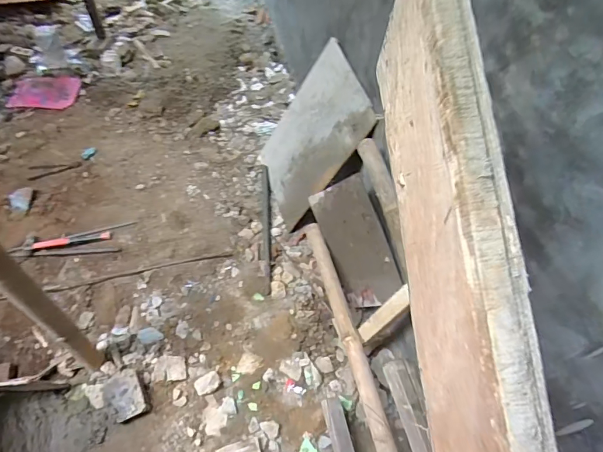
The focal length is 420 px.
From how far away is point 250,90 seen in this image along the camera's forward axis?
2453 mm

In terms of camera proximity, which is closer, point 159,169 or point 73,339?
point 73,339

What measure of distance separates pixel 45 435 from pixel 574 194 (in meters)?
1.615

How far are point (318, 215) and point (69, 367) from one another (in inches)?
40.46

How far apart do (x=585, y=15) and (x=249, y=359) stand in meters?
1.335

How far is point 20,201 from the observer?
1.757 m

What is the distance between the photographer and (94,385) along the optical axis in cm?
138.8

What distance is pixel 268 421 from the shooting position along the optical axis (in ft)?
4.560

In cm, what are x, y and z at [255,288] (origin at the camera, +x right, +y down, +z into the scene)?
(-18.4, 24.9, 165.5)

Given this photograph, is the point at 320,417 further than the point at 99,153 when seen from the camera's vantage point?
No

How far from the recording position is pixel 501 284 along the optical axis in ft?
0.892

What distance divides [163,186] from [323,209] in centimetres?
78.0

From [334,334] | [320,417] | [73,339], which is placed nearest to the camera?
[73,339]

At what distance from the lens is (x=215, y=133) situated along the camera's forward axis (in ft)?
7.218

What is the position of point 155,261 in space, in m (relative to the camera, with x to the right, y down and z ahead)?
(-0.584, 0.144, 1.670)

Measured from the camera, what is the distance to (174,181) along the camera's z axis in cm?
192.5

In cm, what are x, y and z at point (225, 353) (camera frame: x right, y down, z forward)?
(-27.5, 45.8, 150.2)

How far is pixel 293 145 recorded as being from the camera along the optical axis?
1.856 metres

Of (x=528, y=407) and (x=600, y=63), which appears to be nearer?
(x=528, y=407)

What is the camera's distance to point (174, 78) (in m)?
2.432

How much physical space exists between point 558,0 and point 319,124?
1.066 metres

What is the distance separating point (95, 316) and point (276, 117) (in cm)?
132.9

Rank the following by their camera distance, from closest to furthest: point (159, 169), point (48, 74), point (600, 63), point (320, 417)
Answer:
point (600, 63) < point (320, 417) < point (159, 169) < point (48, 74)
